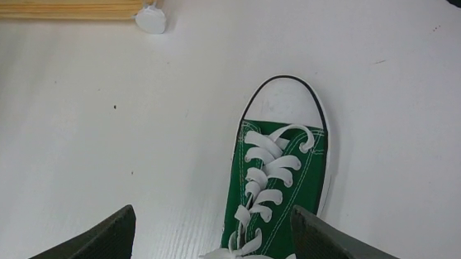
- When swapping the green sneaker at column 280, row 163 and the white round corner connector, which object travels toward the right of the frame: the white round corner connector or the green sneaker?
- The white round corner connector
- Looking at a see-through print of this image from behind, is the white round corner connector to the right or left of the green sneaker?
- Right
- If a grayscale depth render shows close things white and distant things black, which would be blacker, the white round corner connector or the green sneaker?
- The white round corner connector
- If you read the image row by row starting at the top edge, which of the green sneaker or the white round corner connector comes up first?
- The white round corner connector
- Considering only the white round corner connector and the green sneaker, is the green sneaker in the background or the foreground?
- The foreground
- Suppose the wrist-camera picture is spun 180 degrees. Of the green sneaker or the white round corner connector, which ends up closer to the image's bottom?
- The white round corner connector
